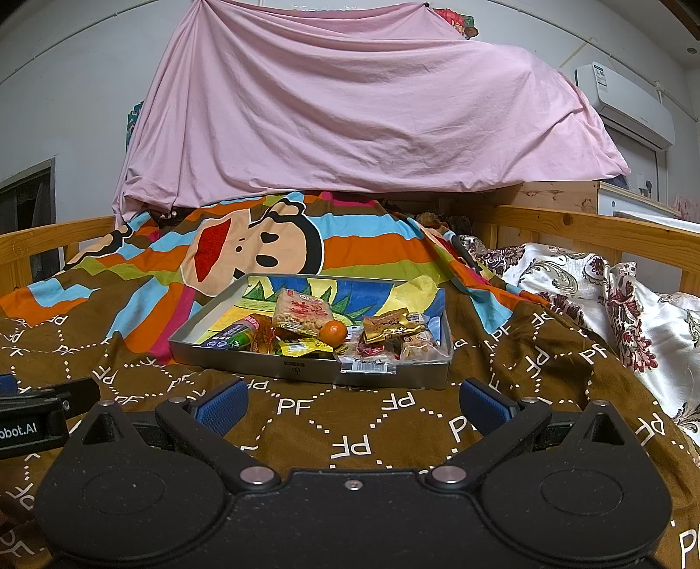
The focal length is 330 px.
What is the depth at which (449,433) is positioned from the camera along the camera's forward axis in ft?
0.796

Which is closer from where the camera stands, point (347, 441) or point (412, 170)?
point (347, 441)

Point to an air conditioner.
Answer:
[626, 103]

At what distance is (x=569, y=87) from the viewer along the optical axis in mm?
707

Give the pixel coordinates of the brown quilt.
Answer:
(350, 420)

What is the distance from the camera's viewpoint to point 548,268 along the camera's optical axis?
47.4 centimetres

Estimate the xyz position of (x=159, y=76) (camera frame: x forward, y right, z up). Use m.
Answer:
(0.774, -0.668, 0.772)

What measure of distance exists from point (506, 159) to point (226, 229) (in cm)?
69.5

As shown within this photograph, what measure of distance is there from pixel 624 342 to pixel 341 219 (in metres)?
0.616

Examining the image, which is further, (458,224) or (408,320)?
(458,224)

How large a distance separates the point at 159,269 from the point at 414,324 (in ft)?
1.692

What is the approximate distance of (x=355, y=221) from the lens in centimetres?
73.3

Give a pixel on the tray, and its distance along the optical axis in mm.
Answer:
[306, 372], 345 mm

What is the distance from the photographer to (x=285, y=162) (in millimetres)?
835

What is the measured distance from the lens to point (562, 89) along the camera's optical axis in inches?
27.30

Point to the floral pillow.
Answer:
(613, 298)

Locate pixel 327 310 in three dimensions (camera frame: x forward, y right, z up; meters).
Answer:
(0.430, -0.035, -0.012)

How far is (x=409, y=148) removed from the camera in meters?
0.757

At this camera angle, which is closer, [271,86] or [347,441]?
[347,441]

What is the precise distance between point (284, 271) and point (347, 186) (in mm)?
316

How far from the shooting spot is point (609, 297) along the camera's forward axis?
31.0 centimetres
